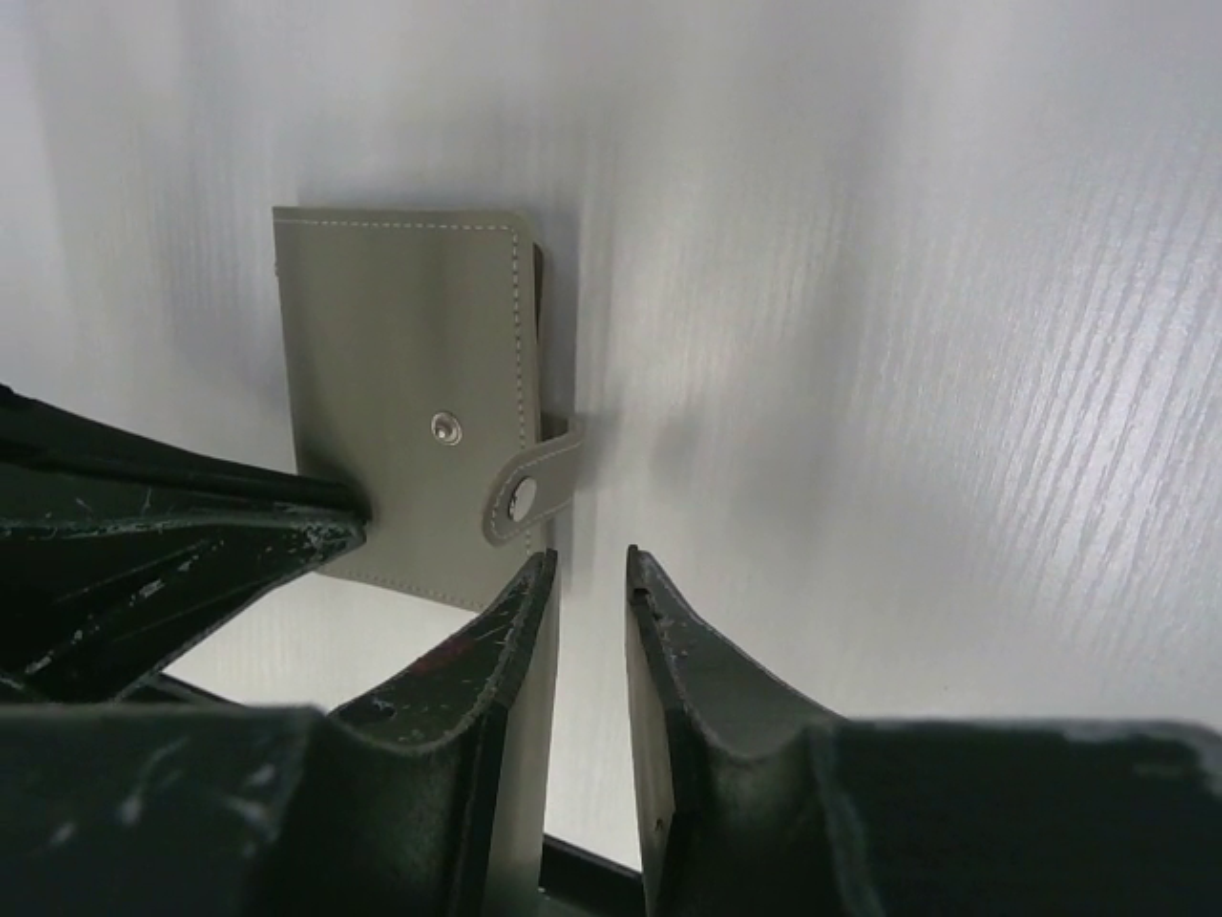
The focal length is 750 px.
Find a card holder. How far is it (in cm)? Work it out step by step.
Pixel: (409, 306)
Endpoints: (414, 212), (455, 605)
Span in the image = sqrt((455 - 414)^2 + (605 - 212)^2) = 395 px
Real span: about 10.1 cm
Distance = focal length * real span / span in the image = 750 * 10.1 / 395 = 19.2 cm
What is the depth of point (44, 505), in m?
0.147
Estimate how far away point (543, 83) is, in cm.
16.8
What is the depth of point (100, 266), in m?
0.237
